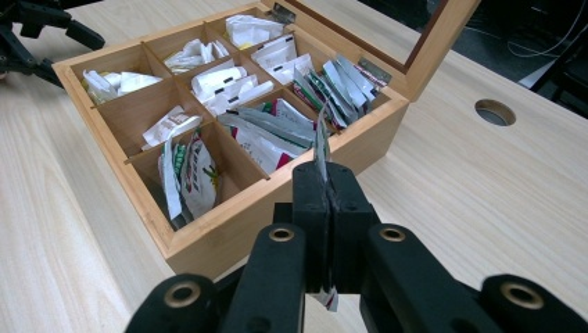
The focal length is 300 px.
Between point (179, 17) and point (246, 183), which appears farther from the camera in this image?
point (179, 17)

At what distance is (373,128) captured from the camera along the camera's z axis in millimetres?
249

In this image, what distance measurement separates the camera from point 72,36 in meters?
0.39

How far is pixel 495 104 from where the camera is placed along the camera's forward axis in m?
0.40

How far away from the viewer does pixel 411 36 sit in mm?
486

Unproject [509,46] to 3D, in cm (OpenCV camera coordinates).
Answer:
(129.2, -72.0, 177.6)

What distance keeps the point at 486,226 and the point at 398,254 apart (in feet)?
0.88

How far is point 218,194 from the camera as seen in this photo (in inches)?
10.56

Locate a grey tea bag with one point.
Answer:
(322, 147)

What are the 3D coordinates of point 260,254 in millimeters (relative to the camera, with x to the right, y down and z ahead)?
(-7, 19, 65)

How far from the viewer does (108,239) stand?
250 millimetres

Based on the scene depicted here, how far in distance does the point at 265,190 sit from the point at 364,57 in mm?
174

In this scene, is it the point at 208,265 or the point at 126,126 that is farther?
the point at 126,126

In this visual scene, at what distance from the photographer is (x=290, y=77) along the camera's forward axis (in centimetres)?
30.6

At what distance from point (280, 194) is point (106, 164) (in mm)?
197

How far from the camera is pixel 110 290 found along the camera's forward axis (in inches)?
8.91

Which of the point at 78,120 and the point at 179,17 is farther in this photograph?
the point at 179,17

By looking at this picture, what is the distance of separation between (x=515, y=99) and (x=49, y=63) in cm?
56.9
